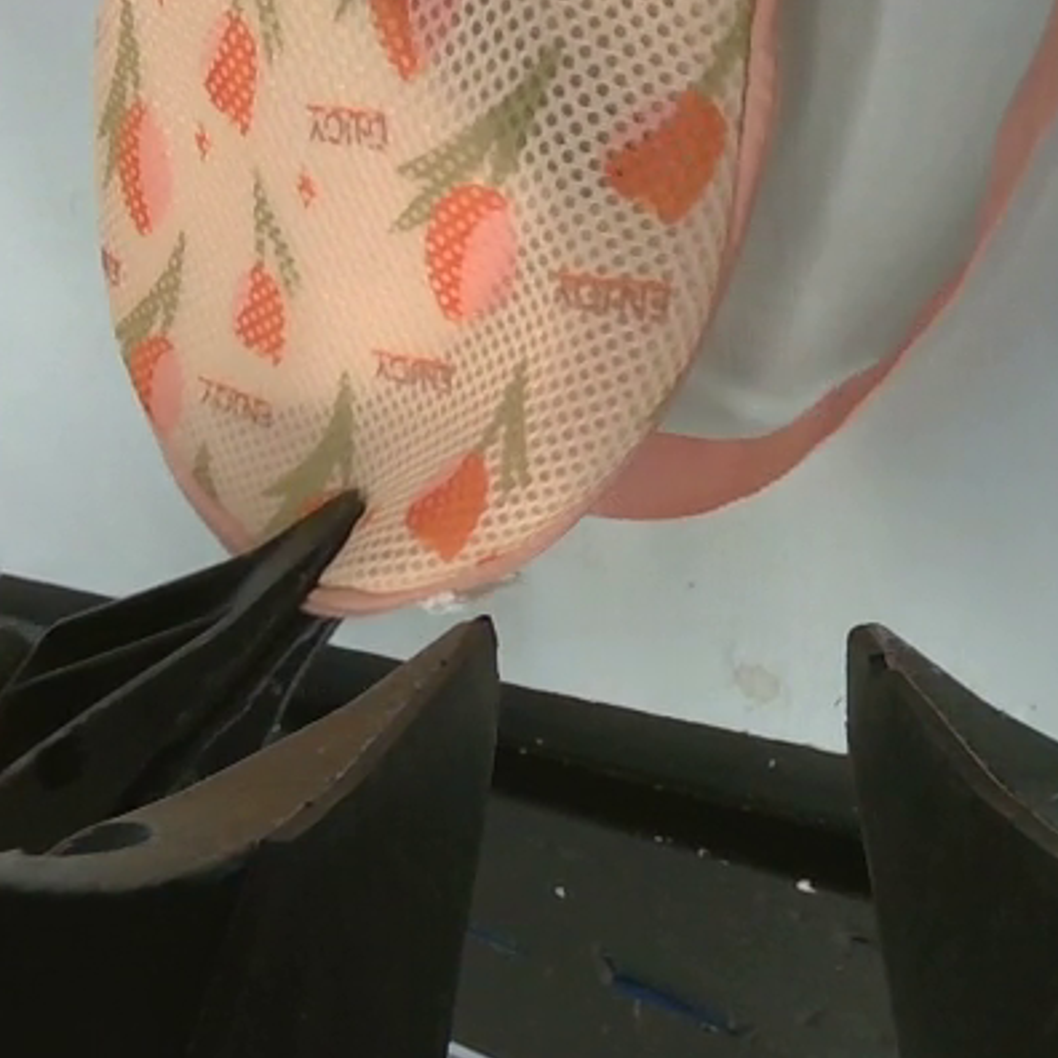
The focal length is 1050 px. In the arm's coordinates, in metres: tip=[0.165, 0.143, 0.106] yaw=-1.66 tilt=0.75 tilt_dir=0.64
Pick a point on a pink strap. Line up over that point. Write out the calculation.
Pink strap: pixel (679, 476)
Going straight down, the gripper lands at: (887, 485)
Error right in the picture ≈ -0.046 m
Error up in the picture ≈ -0.004 m
Picture right, in the arm's axes = (cos(yaw), sin(yaw)) = (cos(-1.66), sin(-1.66)) = (-0.089, -0.996)
Picture up, in the arm's axes = (-sin(yaw), cos(yaw)) = (0.996, -0.089)
Move = error right * picture right + error up * picture up = -0.046 * (-0.089, -0.996) + (-0.004) * (0.996, -0.089) = (0.000, 0.046) m
Target = tip + move = (0.165, 0.143) + (0.000, 0.046) = (0.165, 0.189) m
Length of the move = sqrt(0.000^2 + 0.046^2) = 0.046 m
Already lined up (within 0.02 m)? 0.046 >= 0.02, so no
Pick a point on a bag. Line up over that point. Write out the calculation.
Bag: pixel (431, 132)
Going straight down, the gripper lands at: (887, 485)
Error right in the picture ≈ -0.072 m
Error up in the picture ≈ 0.069 m
Picture right, in the arm's axes = (cos(yaw), sin(yaw)) = (cos(-1.66), sin(-1.66)) = (-0.089, -0.996)
Picture up, in the arm's axes = (-sin(yaw), cos(yaw)) = (0.996, -0.089)
Move = error right * picture right + error up * picture up = -0.072 * (-0.089, -0.996) + 0.069 * (0.996, -0.089) = (0.075, 0.066) m
Target = tip + move = (0.165, 0.143) + (0.075, 0.066) = (0.240, 0.209) m
Length of the move = sqrt(0.075^2 + 0.066^2) = 0.100 m
Already lined up (within 0.02 m)? 0.100 >= 0.02, so no
